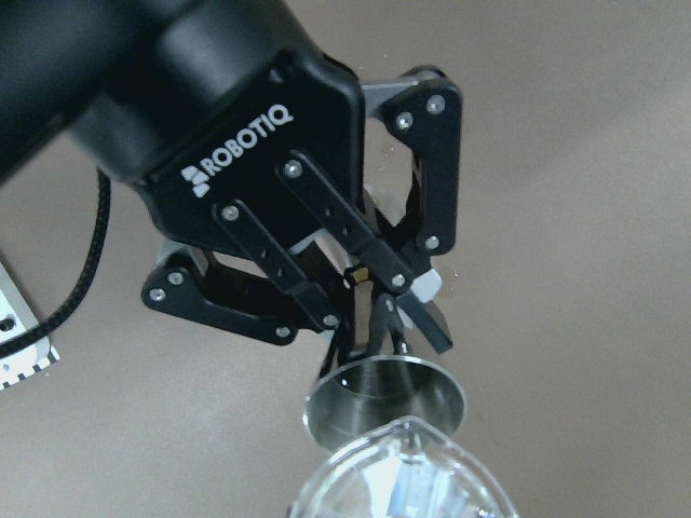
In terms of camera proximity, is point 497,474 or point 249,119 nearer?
point 249,119

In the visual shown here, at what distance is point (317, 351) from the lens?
37.6cm

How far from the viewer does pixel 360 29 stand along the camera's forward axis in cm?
32.0

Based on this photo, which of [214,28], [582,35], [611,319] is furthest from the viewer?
[611,319]

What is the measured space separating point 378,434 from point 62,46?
0.120m

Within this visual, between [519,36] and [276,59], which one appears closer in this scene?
[276,59]

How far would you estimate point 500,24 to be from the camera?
0.304 m

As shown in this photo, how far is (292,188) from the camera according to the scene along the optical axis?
15.3 cm

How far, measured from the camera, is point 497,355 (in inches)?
13.85

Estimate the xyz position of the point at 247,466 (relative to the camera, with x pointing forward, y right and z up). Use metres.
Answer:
(0.412, -0.082, -0.173)

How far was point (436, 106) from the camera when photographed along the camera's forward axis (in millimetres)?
148

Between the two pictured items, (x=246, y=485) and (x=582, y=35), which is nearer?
(x=582, y=35)

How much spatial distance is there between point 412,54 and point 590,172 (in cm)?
13.4

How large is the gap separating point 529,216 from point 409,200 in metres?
0.176

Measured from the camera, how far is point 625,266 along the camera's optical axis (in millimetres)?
322

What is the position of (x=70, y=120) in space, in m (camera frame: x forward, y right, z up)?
(0.123, -0.068, 0.034)

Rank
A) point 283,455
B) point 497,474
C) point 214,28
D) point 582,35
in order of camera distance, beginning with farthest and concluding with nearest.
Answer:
point 283,455 → point 497,474 → point 582,35 → point 214,28

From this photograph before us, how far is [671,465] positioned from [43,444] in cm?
51.0

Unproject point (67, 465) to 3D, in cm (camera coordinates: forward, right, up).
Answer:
(44.9, -25.2, -18.8)

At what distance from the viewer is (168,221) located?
158mm

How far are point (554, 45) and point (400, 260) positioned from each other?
0.701 feet

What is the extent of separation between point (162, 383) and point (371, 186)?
237mm

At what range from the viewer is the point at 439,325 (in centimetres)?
19.7
